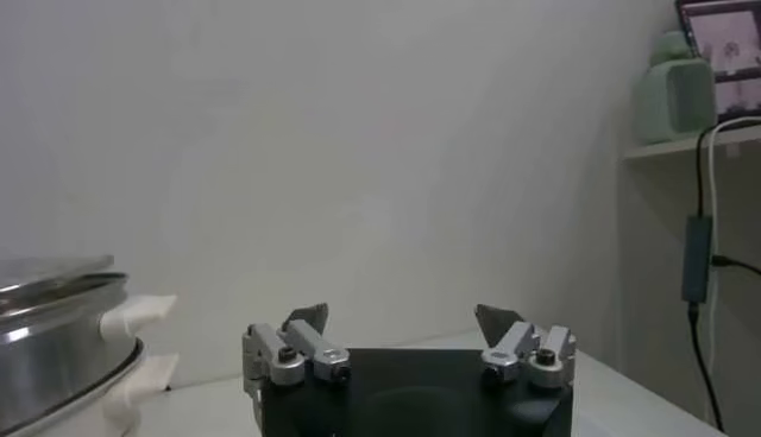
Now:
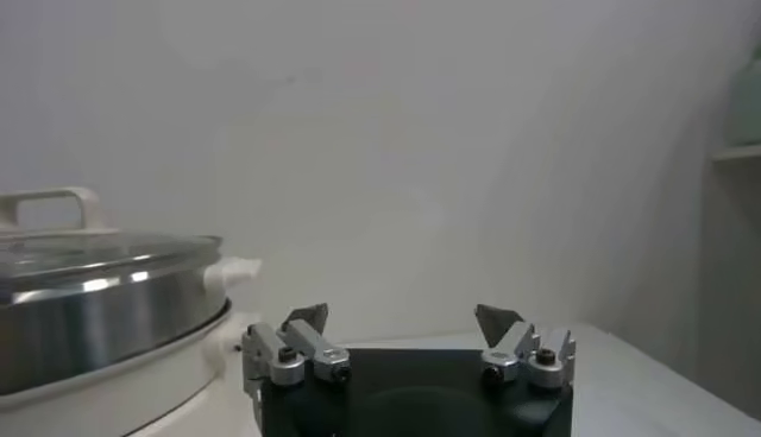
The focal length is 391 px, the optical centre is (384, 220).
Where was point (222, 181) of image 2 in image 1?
[139, 205]
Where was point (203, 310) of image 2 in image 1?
[101, 365]
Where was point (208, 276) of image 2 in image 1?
[106, 323]
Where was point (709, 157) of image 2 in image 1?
[621, 157]
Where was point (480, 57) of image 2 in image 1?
[406, 66]
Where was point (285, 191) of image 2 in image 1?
[211, 212]
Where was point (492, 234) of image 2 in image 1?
[430, 242]
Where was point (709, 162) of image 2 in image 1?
[621, 161]
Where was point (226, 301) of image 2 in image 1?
[136, 344]
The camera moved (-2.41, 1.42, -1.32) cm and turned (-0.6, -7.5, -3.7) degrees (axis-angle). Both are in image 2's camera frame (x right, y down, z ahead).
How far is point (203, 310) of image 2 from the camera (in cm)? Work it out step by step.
Same point in image 1: (101, 365)
Lens distortion: small
With the camera's turn undone = (101, 365) rotated by (0.6, 7.5, 3.7) degrees = (166, 334)
Parallax in x = 166 − 203 = -37 px
Pixels from centre = 166 − 384 = -218 px
Depth = (focal length × move right − pixels from centre × move ahead) / parallax = (391 × (-2.41) − (-218) × (-1.32)) / (-37) = (-942.31 − 287.76) / (-37) = -1230.07 / (-37) = 33.2 cm
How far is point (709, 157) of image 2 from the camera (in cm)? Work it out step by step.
Same point in image 1: (621, 157)
Lens distortion: small
With the camera's turn undone = (621, 157) rotated by (0.6, 7.5, 3.7) degrees = (702, 165)
Parallax in y = 165 − 157 = 8 px, too small to triangulate
Depth ≈ 69.1 cm
